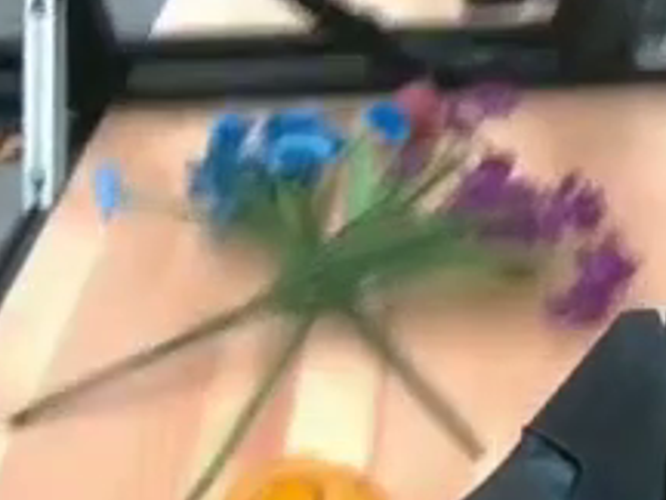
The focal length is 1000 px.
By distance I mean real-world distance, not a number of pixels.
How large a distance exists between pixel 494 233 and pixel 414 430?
0.379 feet

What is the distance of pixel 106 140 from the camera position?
0.747 meters

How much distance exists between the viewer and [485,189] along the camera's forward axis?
562 mm

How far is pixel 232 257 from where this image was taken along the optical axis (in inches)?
24.95

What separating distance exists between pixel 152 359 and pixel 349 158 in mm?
188

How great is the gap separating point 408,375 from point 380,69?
271 millimetres

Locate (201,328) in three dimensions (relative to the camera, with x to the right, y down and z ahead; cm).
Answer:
(-6.8, 4.2, 58.2)

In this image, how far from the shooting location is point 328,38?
763 mm

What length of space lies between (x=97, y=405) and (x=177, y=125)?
250mm

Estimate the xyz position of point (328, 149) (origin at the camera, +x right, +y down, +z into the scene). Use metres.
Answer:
(-0.001, -0.064, 0.655)

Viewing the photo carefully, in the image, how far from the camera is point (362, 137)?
0.684 metres

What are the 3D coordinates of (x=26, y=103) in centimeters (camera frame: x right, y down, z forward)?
(-19.5, -9.8, 71.3)

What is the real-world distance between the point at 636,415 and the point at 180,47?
74.6 cm

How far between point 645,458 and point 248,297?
21.32 inches

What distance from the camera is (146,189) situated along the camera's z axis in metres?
0.698

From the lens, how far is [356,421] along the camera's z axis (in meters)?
0.525

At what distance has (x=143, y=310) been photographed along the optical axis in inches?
24.17

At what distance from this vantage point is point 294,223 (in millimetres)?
605
